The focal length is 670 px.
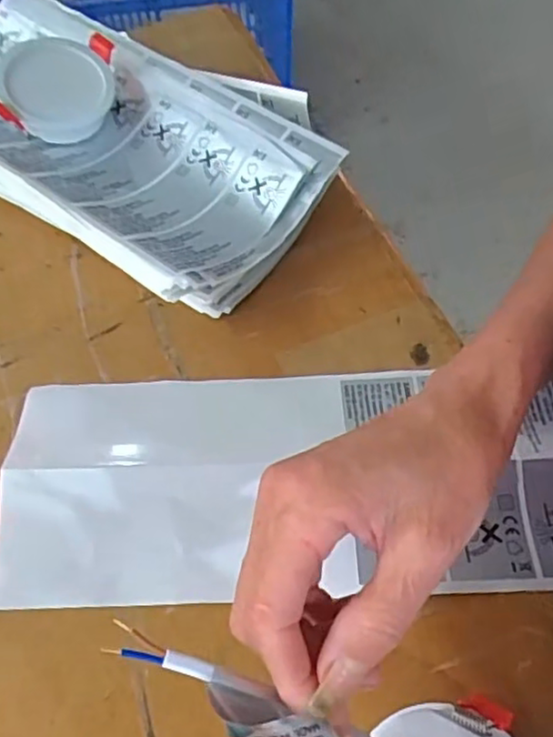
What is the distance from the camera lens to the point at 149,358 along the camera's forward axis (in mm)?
384

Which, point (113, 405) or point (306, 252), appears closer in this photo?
point (113, 405)

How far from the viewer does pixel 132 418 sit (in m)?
0.353

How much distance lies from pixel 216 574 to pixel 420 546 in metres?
0.133

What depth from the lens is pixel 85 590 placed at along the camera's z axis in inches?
12.00

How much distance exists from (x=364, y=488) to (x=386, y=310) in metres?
0.210

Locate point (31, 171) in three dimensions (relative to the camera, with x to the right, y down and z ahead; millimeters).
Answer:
(-151, -121, 423)

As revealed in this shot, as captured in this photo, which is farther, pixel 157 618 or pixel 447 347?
pixel 447 347

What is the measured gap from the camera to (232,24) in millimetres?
574

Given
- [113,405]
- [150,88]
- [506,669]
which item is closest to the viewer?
[506,669]

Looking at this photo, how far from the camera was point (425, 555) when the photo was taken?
20.5cm

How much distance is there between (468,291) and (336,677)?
135.4 centimetres

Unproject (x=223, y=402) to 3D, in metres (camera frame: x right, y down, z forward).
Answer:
(-0.028, 0.019, 0.360)

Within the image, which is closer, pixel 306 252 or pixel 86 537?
pixel 86 537

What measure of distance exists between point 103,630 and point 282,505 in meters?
0.137

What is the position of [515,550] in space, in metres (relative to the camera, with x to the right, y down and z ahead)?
(0.113, 0.086, 0.311)

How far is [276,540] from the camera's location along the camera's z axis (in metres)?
0.206

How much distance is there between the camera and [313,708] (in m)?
0.201

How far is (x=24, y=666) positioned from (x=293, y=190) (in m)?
0.292

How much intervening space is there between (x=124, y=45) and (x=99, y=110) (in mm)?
65

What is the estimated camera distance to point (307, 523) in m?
0.203

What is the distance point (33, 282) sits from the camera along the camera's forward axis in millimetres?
419

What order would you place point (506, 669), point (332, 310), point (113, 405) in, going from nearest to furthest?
point (506, 669)
point (113, 405)
point (332, 310)
